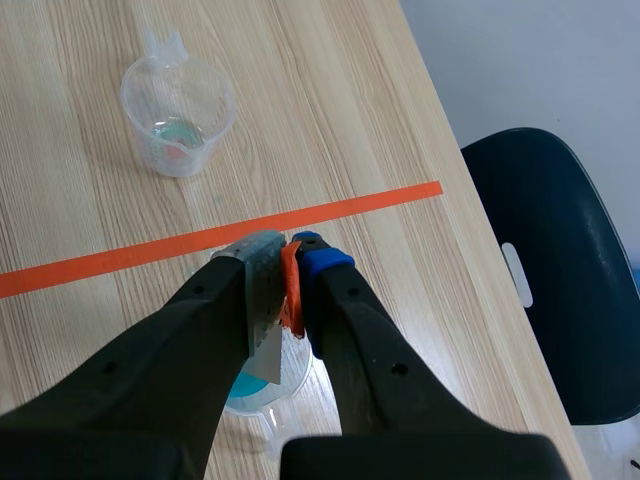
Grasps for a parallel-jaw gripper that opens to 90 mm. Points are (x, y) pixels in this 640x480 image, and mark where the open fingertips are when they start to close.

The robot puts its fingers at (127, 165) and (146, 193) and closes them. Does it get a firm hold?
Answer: No

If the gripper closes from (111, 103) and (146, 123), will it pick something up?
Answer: Yes

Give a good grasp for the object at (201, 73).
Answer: [[108, 79], [160, 114]]

